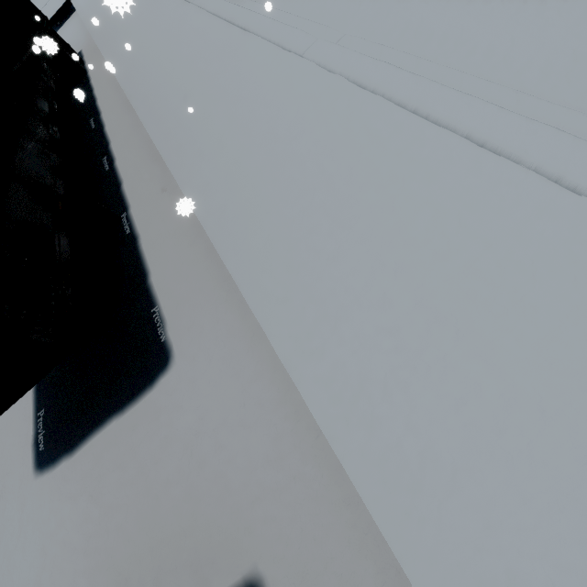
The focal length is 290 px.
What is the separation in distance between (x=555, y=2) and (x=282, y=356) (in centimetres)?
448

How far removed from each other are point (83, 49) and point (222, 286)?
1480 centimetres

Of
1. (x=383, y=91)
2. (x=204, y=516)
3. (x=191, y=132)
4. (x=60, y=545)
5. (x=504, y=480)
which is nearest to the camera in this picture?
(x=504, y=480)

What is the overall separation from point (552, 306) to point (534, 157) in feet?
3.87

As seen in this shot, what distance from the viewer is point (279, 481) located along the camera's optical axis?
270 cm

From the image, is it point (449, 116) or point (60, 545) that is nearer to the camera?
point (449, 116)

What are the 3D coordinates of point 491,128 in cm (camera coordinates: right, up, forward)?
(166, 138, 246)

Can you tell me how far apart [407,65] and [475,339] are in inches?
131

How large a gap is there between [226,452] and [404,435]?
1.89 meters

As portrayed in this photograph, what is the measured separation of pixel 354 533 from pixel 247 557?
3.38 ft

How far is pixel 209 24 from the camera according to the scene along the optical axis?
5965mm

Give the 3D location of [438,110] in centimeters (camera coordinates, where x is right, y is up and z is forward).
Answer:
(137, 172, 276)

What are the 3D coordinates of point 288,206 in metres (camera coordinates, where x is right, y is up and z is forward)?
(-0.06, 0.95, 3.21)

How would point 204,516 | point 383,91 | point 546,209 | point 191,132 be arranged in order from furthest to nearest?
point 191,132 > point 383,91 > point 204,516 > point 546,209

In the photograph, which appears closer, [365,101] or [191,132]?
[365,101]

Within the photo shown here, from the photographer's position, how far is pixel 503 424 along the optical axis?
180 cm

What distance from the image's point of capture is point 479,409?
1869 millimetres

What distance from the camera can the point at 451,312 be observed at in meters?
2.14

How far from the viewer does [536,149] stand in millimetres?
2246

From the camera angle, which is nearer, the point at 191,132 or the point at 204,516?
the point at 204,516

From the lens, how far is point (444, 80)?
314 centimetres

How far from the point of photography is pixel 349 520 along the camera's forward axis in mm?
2348

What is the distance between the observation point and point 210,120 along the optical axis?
15.0 feet
